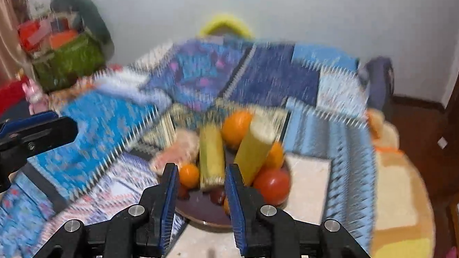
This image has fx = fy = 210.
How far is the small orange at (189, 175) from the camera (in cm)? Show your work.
Real size ≈ 3.3 cm
Edge pixels: (189, 163), (189, 188)
Size in the image = 188 − 163 = 25 px
Depth = focal length × real size ÷ size in the image = 210 × 3.3 ÷ 25 = 27.7 cm
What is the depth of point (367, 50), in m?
1.05
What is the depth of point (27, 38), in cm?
111.9
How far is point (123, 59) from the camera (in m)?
1.61
